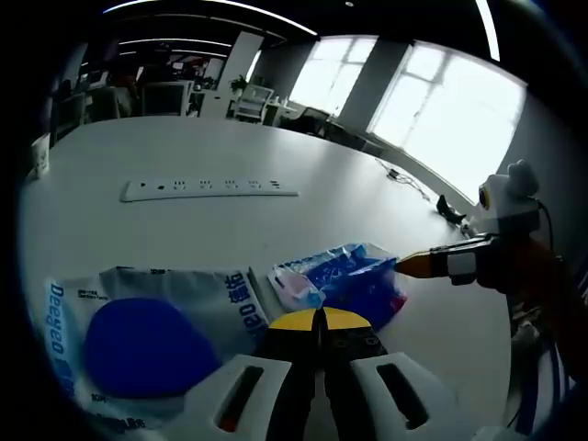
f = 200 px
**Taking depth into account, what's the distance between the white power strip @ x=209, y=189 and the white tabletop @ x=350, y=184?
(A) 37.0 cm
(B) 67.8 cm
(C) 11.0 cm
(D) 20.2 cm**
A

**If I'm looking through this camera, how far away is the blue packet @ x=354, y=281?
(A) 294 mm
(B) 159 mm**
B

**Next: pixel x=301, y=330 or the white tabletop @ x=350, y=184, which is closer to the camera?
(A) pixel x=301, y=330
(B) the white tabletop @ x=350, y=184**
A

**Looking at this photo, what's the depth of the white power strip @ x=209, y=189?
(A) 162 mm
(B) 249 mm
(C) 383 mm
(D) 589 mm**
B

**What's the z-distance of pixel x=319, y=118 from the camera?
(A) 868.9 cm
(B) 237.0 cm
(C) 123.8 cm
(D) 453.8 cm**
B

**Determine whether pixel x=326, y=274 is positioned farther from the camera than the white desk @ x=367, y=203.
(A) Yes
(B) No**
B

